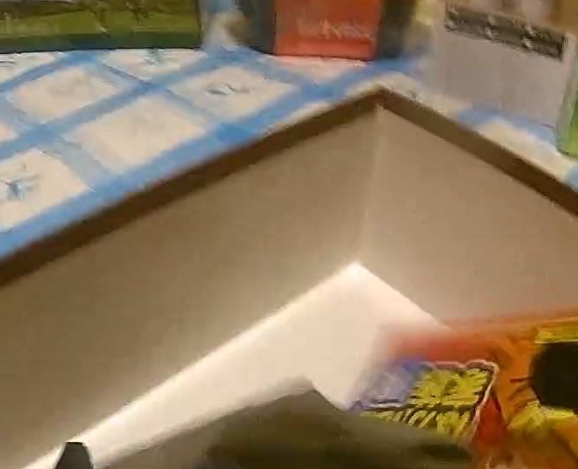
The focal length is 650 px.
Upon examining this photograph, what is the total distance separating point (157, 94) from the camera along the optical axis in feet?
1.849

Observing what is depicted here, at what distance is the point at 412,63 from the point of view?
2.096 ft

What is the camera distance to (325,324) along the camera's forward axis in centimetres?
35.3

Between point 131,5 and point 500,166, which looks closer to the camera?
point 500,166

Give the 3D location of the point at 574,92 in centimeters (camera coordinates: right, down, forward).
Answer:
(24.4, -12.1, 50.0)

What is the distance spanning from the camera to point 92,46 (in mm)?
644

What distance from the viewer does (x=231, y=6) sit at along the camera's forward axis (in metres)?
0.729

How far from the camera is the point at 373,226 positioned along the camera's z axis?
0.371 metres

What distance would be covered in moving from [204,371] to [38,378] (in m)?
0.096

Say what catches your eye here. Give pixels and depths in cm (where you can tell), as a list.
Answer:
- open white box (27,304): 22.1 cm
- red-orange packet (497,409)
- white carton (510,0): 51.2 cm
- grey towel (305,435)

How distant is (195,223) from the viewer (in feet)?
0.884

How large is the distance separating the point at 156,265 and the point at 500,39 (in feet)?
1.349

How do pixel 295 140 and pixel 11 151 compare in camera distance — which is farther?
pixel 11 151

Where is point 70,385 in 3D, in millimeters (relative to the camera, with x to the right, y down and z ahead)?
(-92, 64, 259)

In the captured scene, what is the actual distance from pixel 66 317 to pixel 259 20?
1.524 feet

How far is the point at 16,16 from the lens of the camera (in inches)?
24.42

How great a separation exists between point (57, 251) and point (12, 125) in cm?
34.9

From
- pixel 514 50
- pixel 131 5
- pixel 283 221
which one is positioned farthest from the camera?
pixel 131 5
